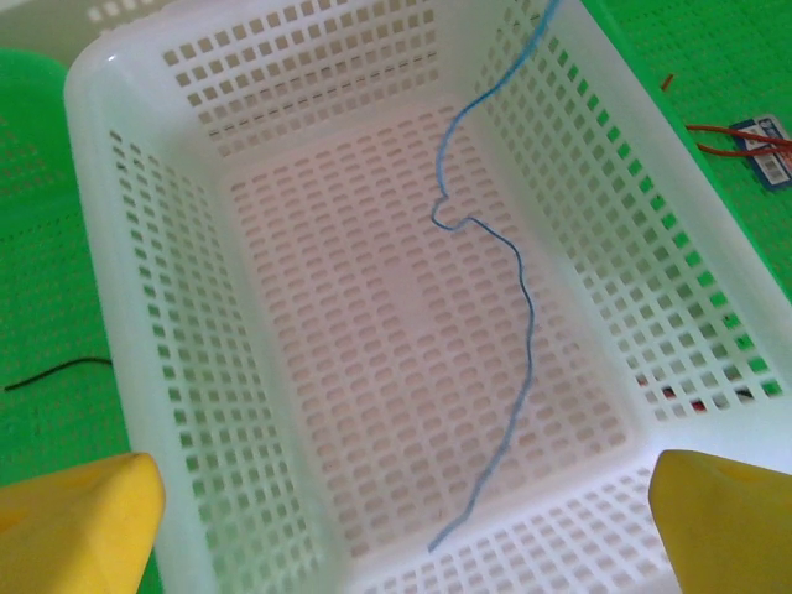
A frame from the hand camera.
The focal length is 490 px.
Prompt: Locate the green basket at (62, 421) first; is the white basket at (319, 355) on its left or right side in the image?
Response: Right

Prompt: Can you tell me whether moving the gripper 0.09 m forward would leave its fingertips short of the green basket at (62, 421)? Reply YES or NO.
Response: YES

